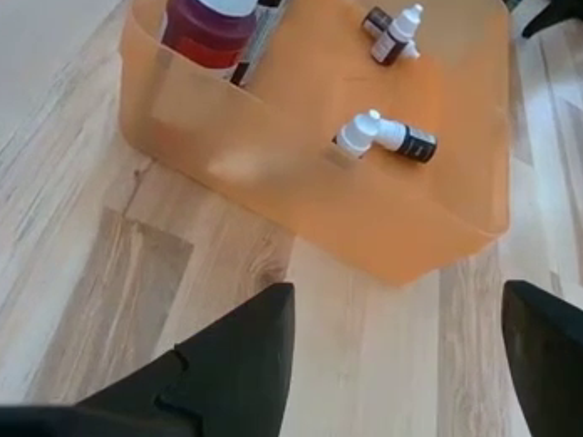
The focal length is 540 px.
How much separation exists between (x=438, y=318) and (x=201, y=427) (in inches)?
9.46

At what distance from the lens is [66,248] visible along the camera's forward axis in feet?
0.73

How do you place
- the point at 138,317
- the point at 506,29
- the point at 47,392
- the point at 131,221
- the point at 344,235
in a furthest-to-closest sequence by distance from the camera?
the point at 506,29
the point at 344,235
the point at 131,221
the point at 138,317
the point at 47,392

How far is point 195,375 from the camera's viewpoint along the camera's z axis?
69mm

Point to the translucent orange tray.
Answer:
(459, 201)

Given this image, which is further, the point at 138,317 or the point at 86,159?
the point at 86,159

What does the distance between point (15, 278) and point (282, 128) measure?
0.11 m

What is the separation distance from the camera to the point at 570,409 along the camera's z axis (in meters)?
0.07

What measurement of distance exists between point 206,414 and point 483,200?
235 mm

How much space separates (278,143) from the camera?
0.23 metres

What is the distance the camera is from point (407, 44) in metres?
0.39

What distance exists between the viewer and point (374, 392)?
9.55 inches

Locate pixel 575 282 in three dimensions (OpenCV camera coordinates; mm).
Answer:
(196, 44, 355)

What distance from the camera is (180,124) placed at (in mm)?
236

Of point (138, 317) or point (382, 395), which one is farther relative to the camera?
point (382, 395)

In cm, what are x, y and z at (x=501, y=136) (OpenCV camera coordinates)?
(11.4, -4.4, 28.2)

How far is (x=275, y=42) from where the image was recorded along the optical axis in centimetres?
35.4

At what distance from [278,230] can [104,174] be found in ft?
0.27
